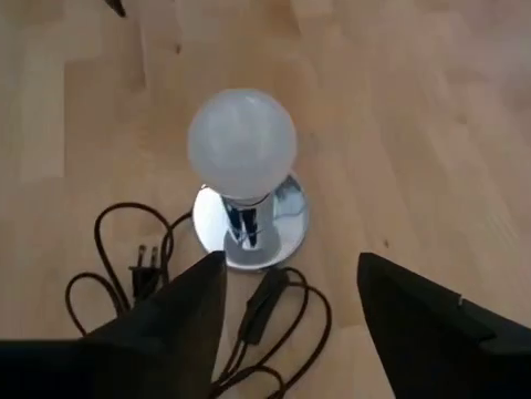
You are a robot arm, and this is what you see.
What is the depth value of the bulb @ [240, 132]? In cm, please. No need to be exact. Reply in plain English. I'd estimate 18 centimeters.
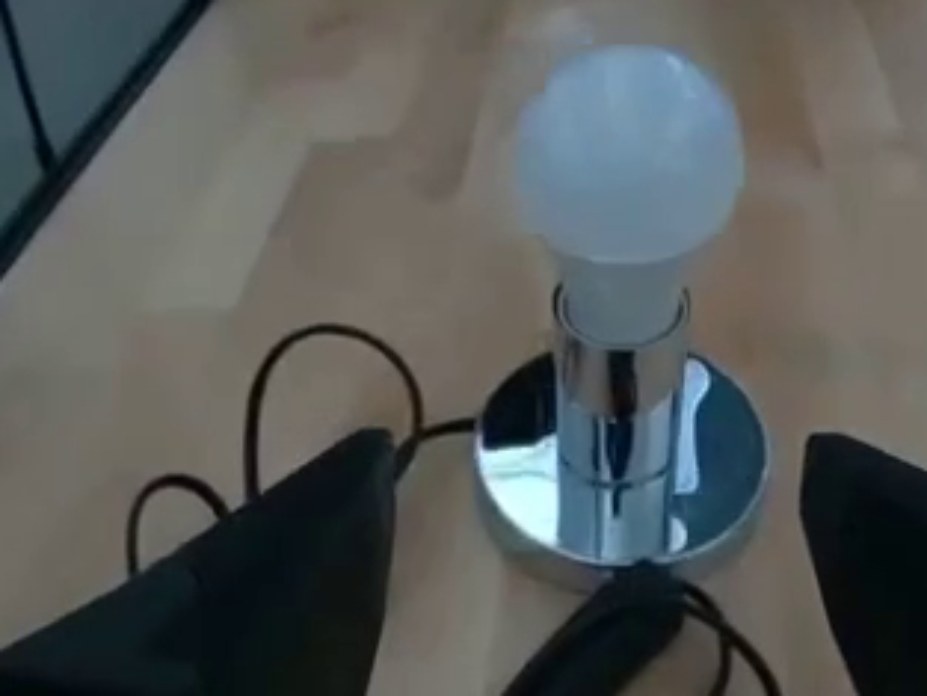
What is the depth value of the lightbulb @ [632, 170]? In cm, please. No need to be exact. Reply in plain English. I'd estimate 23 centimeters.
